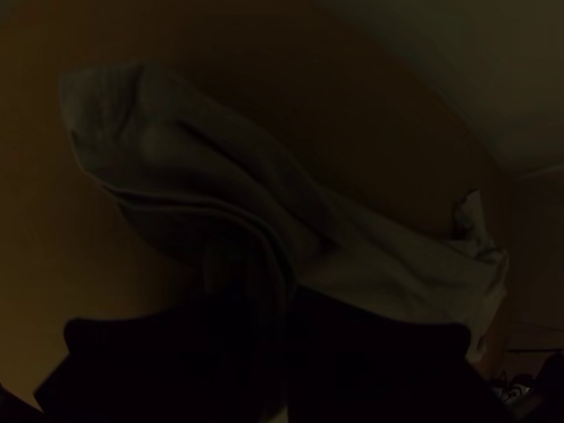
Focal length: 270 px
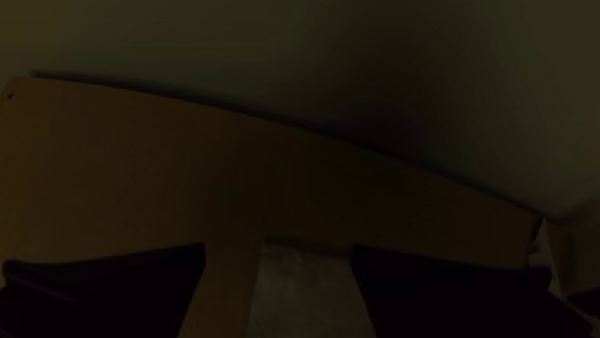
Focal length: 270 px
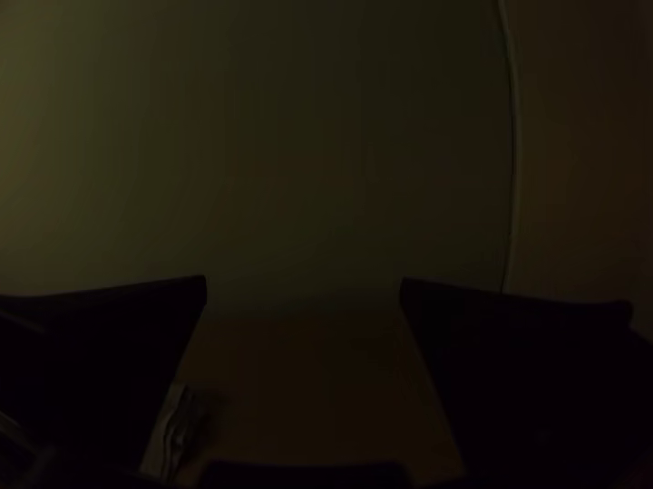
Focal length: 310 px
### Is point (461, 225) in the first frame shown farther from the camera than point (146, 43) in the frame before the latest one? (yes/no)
yes

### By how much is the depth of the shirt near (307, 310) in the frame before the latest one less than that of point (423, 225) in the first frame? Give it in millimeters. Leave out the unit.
92

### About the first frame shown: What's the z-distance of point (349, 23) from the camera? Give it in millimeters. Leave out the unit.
325

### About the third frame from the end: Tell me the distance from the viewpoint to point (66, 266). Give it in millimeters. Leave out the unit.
113

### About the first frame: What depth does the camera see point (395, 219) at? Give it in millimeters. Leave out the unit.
243

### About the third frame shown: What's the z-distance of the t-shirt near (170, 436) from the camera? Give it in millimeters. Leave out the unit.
347

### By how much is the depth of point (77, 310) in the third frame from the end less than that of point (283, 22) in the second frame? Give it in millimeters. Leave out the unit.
61

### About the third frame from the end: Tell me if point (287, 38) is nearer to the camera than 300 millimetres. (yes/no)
yes

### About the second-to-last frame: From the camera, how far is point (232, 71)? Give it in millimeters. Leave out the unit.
213

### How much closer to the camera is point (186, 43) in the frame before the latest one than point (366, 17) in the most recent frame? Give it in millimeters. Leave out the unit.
345

